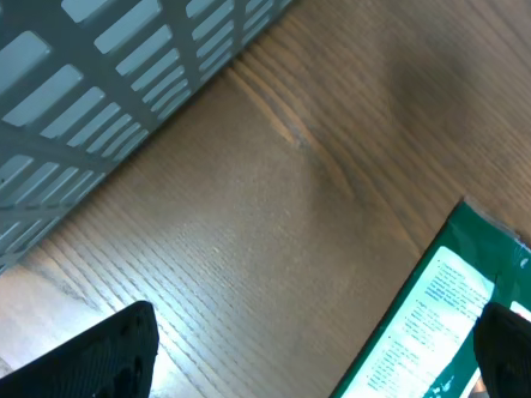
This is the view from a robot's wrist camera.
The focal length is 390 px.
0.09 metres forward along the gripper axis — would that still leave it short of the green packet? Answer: yes
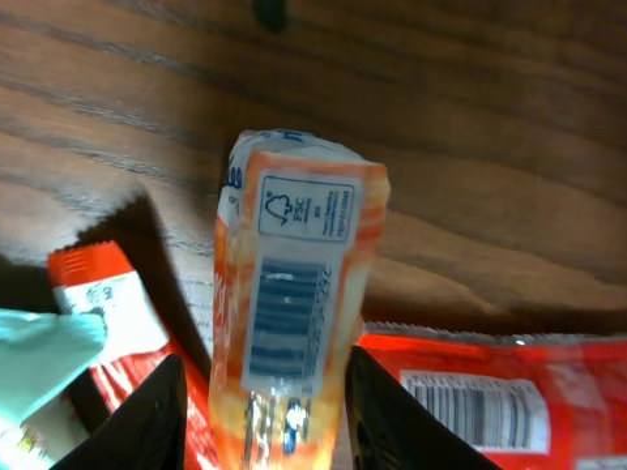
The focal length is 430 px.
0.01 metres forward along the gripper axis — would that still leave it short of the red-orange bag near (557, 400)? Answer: yes
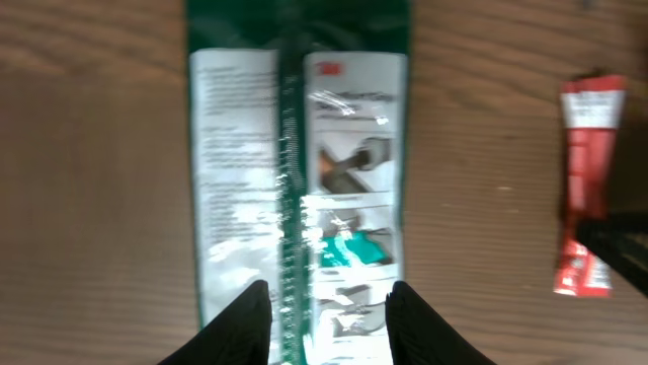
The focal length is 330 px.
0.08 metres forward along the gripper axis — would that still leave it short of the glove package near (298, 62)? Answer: yes
